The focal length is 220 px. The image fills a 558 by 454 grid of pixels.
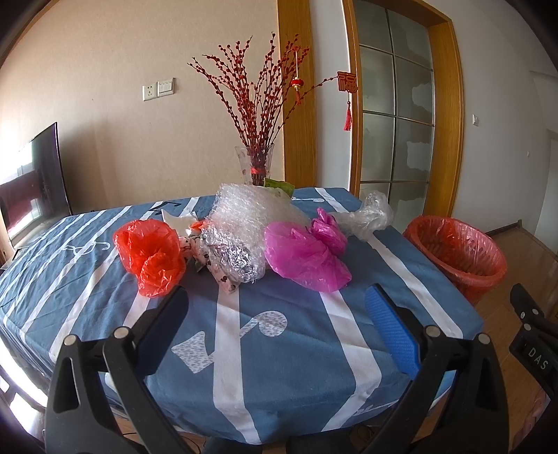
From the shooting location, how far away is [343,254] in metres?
0.344

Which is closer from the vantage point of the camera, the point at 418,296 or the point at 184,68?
the point at 418,296

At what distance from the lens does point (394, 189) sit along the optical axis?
1.513 metres

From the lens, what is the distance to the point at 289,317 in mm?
235

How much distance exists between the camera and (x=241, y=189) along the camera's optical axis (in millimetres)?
350

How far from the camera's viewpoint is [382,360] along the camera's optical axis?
16.9cm

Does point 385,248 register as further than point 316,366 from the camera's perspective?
Yes

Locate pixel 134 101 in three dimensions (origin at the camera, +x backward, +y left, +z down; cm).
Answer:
(-75.1, 71.7, -63.4)

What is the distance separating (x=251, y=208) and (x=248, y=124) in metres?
0.426

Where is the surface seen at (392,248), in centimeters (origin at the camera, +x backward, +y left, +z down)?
(-35.4, -21.2, 3.7)

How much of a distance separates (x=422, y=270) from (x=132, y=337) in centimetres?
37.1

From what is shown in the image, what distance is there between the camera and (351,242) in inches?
14.92

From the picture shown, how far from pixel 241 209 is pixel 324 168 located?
84.7cm

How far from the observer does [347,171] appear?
1086 millimetres

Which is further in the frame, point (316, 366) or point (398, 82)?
point (398, 82)

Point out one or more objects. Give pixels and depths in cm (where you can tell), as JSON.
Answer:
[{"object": "red plastic bag", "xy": [150, 255], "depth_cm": 26.2}, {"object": "TV", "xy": [31, 185]}, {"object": "clear plastic bag", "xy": [366, 217]}, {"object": "blue striped table", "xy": [244, 349], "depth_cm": 19.5}, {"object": "pink plastic bag", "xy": [307, 255], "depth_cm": 26.8}]

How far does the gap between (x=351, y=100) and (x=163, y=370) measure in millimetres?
1191

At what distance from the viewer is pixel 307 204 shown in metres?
0.557
